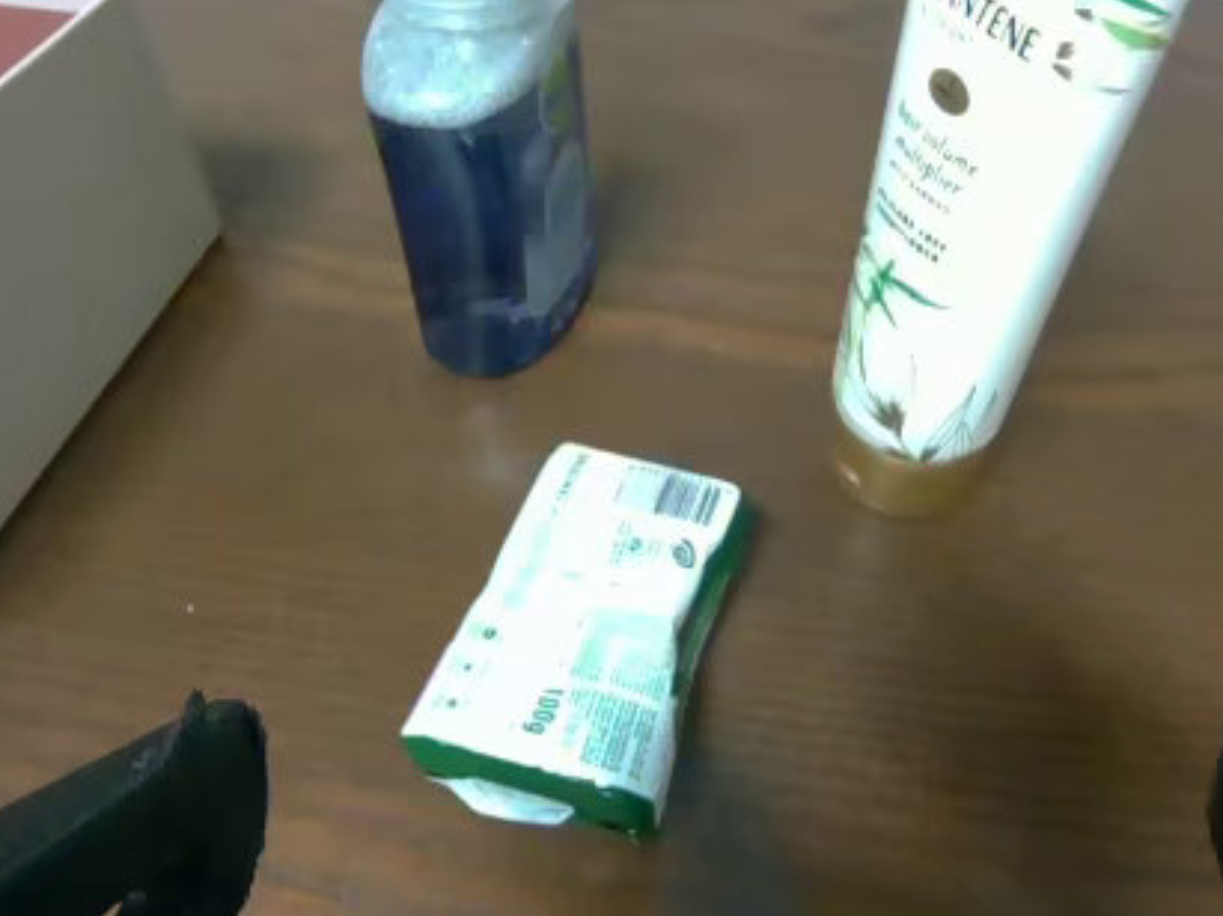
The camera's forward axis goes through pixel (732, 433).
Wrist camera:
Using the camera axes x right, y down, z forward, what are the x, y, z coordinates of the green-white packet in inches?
-1.5, 2.3, 7.8
